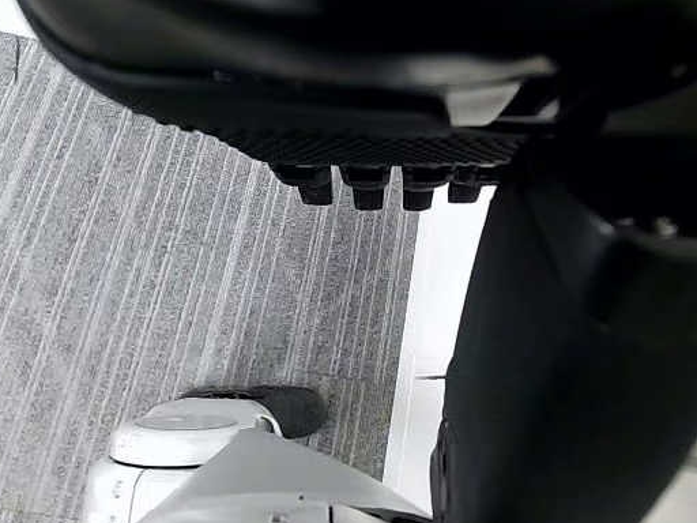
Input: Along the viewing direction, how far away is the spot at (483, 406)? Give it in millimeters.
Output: Its depth is about 59 mm.
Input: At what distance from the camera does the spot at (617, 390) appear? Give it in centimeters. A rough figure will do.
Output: That's 5 cm.
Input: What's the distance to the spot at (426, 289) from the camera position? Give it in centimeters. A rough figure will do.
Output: 55 cm.
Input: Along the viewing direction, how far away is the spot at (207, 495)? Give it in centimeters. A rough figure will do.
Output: It's 15 cm away.
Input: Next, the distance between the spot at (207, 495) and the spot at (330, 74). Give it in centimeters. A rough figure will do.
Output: roughly 15 cm
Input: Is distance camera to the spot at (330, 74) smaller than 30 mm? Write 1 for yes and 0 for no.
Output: 0
